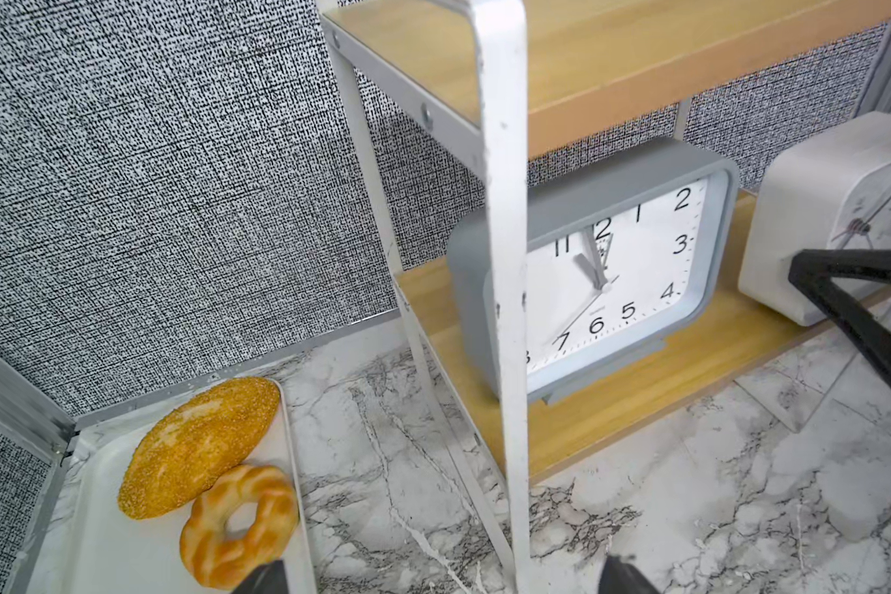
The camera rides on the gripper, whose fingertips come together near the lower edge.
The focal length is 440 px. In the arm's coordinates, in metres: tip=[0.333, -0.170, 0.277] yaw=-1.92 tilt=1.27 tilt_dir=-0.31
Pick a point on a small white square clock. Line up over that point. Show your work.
Small white square clock: pixel (853, 188)
Where the gripper would land: below the picture
Error right in the picture ≈ 0.187 m
Error up in the picture ≈ 0.150 m
Picture right, in the arm's axes = (cos(yaw), sin(yaw)) = (cos(-1.92), sin(-1.92)) = (-0.342, -0.940)
Picture up, in the arm's axes = (-sin(yaw), cos(yaw)) = (0.940, -0.342)
Move = error right · picture right + error up · picture up = 0.187 · (-0.342, -0.940) + 0.150 · (0.940, -0.342) = (0.077, -0.227) m
New position = tip + move = (0.333, -0.170) + (0.077, -0.227) = (0.410, -0.397) m
Length of the move = √(0.077² + (-0.227)²) = 0.240 m
Already lined up (within 0.02 m)? 0.240 ≥ 0.02, so no
